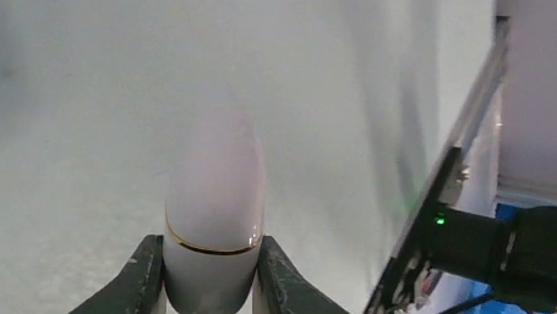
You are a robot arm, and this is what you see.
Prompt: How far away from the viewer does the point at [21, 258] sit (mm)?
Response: 153

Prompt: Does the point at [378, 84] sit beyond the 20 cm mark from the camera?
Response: yes

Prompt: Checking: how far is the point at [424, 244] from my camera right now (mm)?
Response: 510

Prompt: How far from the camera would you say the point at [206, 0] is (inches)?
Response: 8

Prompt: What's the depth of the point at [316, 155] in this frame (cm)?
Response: 31

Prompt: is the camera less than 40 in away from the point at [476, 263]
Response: yes

